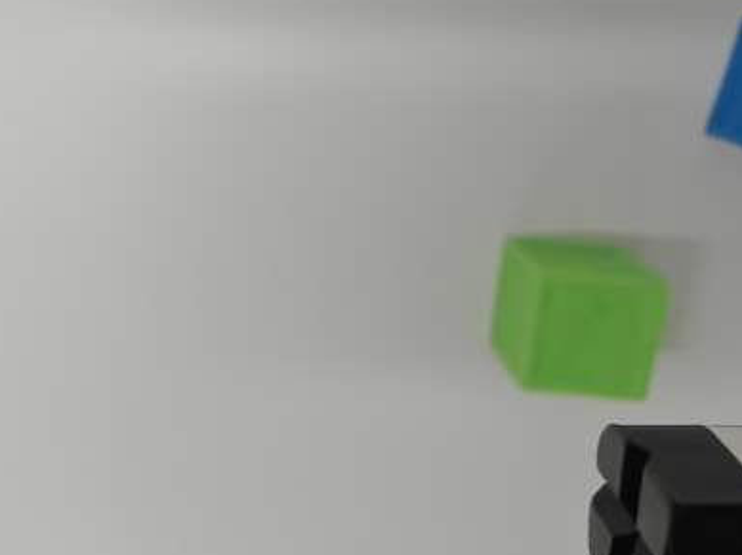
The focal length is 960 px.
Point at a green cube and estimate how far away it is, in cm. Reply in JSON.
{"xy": [580, 302], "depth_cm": 41.0}
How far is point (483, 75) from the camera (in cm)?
44.2
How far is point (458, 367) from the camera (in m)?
0.470
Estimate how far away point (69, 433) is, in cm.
48.2
